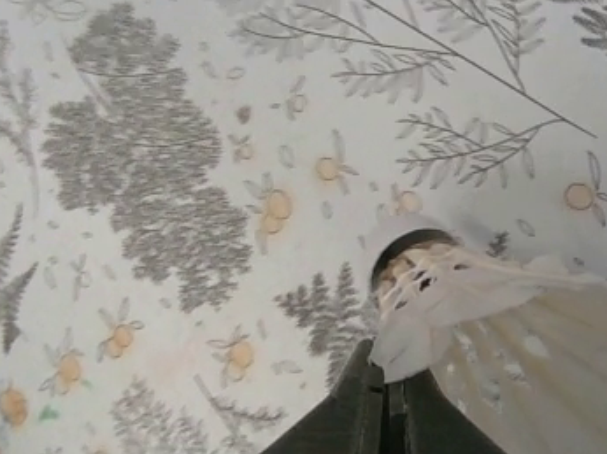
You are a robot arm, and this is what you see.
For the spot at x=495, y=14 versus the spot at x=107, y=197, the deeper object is the spot at x=107, y=197.
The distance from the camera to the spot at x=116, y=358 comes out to 30.4 centimetres.
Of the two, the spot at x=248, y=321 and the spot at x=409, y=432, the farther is the spot at x=248, y=321.
